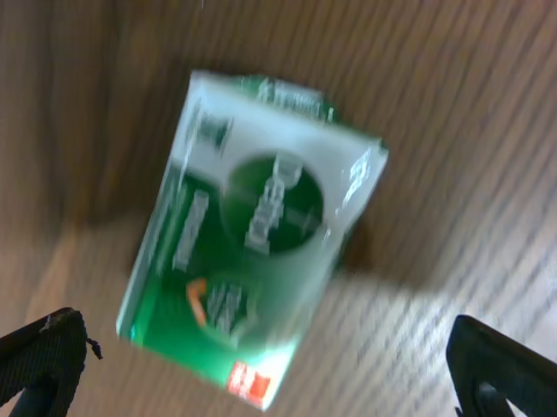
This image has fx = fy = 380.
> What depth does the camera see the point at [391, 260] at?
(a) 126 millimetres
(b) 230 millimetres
(a) 126 millimetres
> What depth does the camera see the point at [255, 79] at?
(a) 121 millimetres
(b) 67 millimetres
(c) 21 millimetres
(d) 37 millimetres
(a) 121 millimetres
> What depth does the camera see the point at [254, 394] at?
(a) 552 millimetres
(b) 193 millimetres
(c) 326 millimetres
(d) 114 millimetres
(d) 114 millimetres
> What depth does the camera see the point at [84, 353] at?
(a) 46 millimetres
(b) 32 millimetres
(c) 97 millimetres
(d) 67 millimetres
(c) 97 millimetres
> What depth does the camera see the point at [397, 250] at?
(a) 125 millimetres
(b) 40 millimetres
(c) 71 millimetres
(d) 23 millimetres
(a) 125 millimetres
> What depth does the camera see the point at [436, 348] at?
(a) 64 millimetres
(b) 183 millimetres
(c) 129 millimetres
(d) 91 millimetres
(c) 129 millimetres
